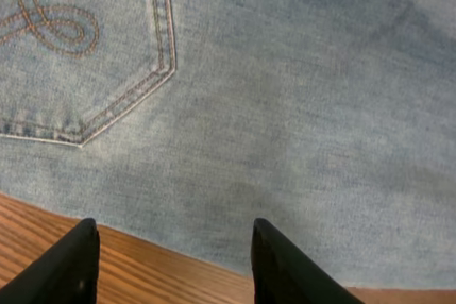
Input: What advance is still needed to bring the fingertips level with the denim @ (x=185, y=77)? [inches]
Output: The denim @ (x=185, y=77): 4.8 in.
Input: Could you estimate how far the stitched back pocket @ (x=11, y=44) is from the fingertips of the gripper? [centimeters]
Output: Around 14.4 cm, I'd say.
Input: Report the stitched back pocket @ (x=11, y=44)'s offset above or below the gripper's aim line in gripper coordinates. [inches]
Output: It's 1.0 in up.
